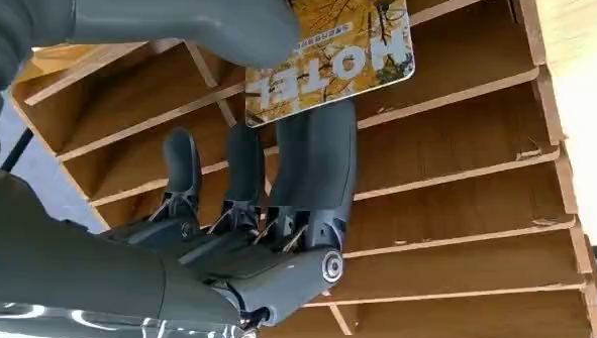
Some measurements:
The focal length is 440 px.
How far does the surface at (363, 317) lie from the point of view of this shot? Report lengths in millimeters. It's roughly 224 millimetres from the lens.
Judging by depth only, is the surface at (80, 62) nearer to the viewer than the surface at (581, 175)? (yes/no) yes
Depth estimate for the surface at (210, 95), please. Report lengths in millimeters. Its depth is about 159 millimetres.
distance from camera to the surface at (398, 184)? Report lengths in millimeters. About 154 millimetres.
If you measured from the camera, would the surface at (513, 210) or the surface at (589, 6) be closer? That's the surface at (513, 210).
